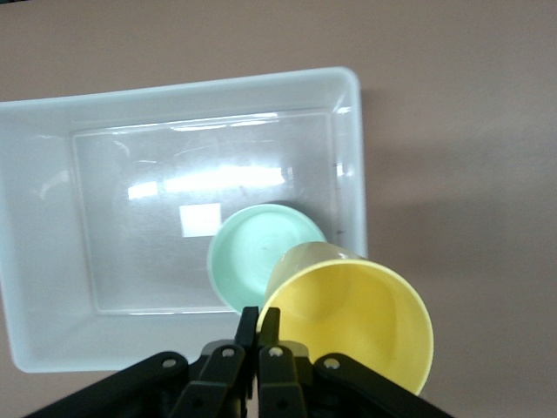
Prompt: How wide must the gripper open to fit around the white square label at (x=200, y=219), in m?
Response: The white square label at (x=200, y=219) measures 0.045 meters across.

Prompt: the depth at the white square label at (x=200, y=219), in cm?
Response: The z-distance from the camera to the white square label at (x=200, y=219) is 37.7 centimeters.

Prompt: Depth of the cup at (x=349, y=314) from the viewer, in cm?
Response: From where the picture was taken, the cup at (x=349, y=314) is about 22.0 centimeters away.

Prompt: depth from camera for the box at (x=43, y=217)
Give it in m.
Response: The estimated depth of the box at (x=43, y=217) from the camera is 0.343 meters.

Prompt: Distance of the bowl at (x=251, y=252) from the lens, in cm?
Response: The bowl at (x=251, y=252) sits 37.3 centimeters from the camera.

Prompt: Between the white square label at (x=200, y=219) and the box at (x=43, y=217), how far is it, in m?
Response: The box at (x=43, y=217) and the white square label at (x=200, y=219) are 0.158 meters apart.

